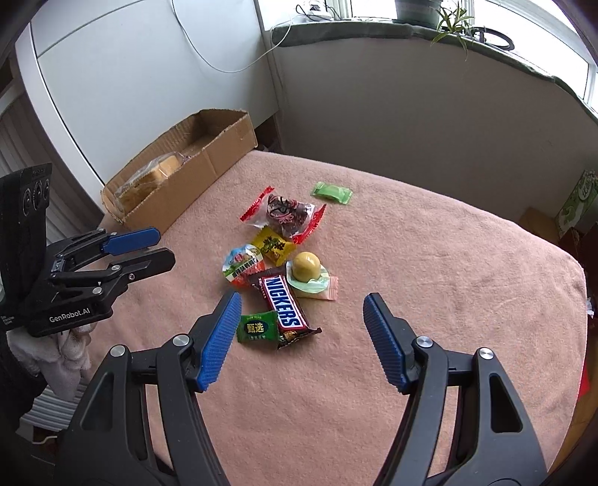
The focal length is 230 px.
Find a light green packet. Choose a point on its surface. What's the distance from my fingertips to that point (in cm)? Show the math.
Where the fingertips would meet: pixel (302, 299), depth ≈ 12.9 cm
Light green packet: pixel (333, 193), depth ≈ 27.0 cm
Ahead = object depth − fingertip depth = 27.0 − 12.9 = 14.1 cm
Right of the fingertips ≈ 3.8 cm
Down from the fingertips ≈ -8.8 cm
Straight-line distance = √(ahead² + right² + down²) = √(14.1² + 3.8² + (-8.8)²) = 17.0 cm
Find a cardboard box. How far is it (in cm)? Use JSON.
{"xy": [224, 148], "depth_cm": 31.4}
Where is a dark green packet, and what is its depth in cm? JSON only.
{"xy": [258, 328], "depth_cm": 17.9}
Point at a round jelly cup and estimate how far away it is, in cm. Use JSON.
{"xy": [241, 264], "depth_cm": 21.6}
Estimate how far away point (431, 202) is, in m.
0.247
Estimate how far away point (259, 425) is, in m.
0.138
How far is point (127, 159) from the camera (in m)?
0.369
